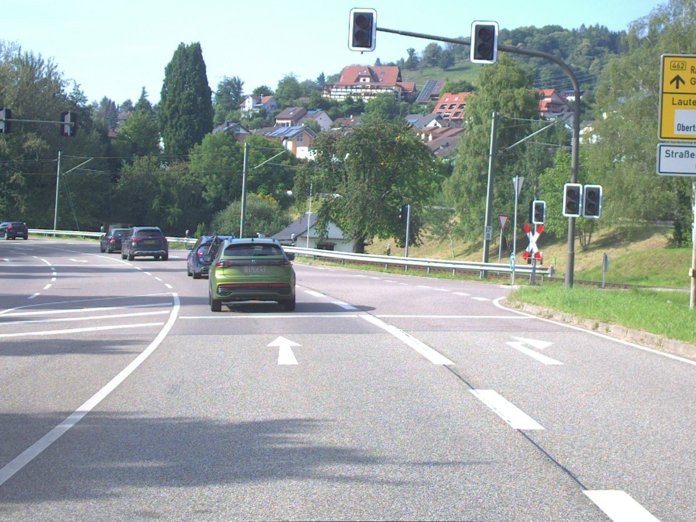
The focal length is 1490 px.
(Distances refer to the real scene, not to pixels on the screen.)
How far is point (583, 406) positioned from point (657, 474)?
12.9 feet

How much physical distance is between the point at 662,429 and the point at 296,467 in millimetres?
3551

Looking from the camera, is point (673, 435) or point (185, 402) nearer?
point (673, 435)

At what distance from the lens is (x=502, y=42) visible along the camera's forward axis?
35.1 m

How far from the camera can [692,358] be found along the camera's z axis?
18.9 metres

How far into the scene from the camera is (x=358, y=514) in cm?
812

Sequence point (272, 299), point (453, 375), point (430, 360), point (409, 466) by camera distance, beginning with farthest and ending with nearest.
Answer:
point (272, 299)
point (430, 360)
point (453, 375)
point (409, 466)

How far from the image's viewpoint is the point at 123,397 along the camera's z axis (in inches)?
549

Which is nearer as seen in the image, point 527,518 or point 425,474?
point 527,518

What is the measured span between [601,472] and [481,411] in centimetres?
336

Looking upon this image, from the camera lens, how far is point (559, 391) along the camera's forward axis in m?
14.8

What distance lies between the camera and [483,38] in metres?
35.2

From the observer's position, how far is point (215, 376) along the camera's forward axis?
16.0 m

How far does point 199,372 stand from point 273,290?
1246 centimetres

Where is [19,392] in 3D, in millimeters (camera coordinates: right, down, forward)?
(-3138, 1250, 14266)

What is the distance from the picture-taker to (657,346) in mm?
20689

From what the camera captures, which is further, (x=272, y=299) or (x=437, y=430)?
(x=272, y=299)

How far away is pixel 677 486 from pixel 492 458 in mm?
1471

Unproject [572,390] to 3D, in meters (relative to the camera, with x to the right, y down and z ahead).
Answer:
(2.23, 1.28, 14.77)

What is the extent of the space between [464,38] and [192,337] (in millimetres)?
15969

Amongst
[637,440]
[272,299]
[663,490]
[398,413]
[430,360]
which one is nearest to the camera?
[663,490]

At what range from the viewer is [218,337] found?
2201 centimetres

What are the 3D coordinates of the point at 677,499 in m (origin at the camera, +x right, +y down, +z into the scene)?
(1.92, 1.38, 8.69)
